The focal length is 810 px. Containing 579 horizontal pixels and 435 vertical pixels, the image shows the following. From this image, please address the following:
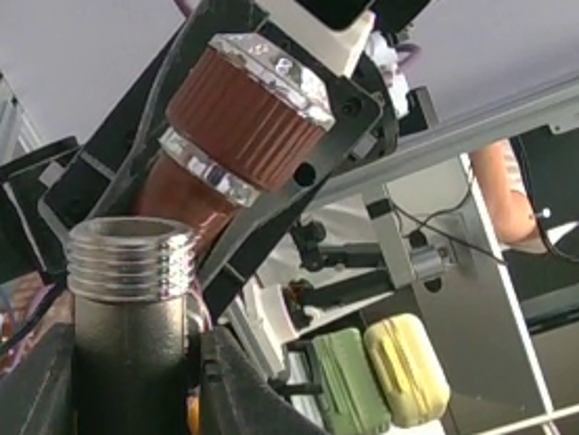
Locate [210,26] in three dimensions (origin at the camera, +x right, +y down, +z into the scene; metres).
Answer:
(-0.027, -0.063, 0.268)

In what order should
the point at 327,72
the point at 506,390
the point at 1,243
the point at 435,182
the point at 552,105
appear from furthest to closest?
1. the point at 506,390
2. the point at 435,182
3. the point at 552,105
4. the point at 1,243
5. the point at 327,72

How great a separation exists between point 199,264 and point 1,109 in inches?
23.29

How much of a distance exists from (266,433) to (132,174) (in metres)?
0.141

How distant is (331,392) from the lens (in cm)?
356.6

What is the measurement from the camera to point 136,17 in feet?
2.569

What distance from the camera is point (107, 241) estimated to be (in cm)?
11.9

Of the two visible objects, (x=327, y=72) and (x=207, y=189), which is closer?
(x=207, y=189)

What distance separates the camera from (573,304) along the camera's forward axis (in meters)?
5.973

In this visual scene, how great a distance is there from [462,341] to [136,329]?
1.086 meters

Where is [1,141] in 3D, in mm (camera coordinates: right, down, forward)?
(-265, -71, 721)

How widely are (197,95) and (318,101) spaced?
3.1 centimetres

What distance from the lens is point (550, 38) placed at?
0.871m

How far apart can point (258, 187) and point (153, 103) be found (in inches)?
2.18

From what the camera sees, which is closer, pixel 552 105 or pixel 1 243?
pixel 1 243

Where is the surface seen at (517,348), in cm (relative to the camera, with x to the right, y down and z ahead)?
(28.6, 16.8, 109.3)

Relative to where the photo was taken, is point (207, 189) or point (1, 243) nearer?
point (207, 189)

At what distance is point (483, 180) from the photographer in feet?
3.502

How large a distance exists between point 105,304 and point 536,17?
0.809 m

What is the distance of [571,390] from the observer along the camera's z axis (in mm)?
5342

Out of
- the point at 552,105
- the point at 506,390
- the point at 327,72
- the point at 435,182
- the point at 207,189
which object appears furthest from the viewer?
the point at 506,390

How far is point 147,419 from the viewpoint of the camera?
4.81 inches

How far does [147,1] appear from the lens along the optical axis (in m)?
0.775
